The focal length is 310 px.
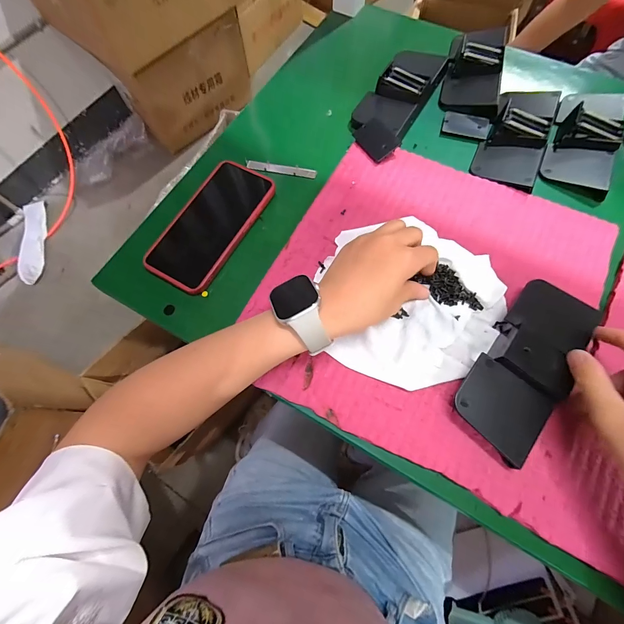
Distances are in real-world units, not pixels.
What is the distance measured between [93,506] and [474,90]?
1.950 ft

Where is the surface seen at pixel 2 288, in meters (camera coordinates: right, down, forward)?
(-1.218, -0.092, 1.229)

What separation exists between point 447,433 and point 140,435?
0.264 metres

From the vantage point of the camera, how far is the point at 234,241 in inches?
13.77

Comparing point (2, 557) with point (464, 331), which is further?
point (464, 331)

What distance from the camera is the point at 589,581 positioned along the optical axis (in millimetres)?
238

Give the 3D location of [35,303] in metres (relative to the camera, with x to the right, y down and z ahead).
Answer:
(-1.073, -0.035, 1.209)

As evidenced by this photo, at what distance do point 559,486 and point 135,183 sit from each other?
1743 mm

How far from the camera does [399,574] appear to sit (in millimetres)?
407

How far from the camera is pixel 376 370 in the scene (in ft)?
0.963

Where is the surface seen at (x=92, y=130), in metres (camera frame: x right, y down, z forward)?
(-0.971, -0.805, 1.382)

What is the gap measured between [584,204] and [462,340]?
0.236 metres

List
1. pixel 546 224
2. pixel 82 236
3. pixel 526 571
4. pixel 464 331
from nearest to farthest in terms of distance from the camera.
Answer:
pixel 464 331, pixel 546 224, pixel 526 571, pixel 82 236

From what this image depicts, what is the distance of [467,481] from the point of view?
0.264 metres

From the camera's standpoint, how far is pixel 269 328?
260 mm

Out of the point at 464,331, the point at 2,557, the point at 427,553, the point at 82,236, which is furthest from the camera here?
the point at 82,236

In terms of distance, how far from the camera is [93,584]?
0.168 metres

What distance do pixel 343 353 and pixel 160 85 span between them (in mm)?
1379

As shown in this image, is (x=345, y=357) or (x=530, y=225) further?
(x=530, y=225)

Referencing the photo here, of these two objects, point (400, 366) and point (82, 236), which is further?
point (82, 236)

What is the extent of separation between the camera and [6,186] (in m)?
1.246

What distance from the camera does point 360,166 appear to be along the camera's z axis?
38.1 cm

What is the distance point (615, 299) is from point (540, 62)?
0.374 metres
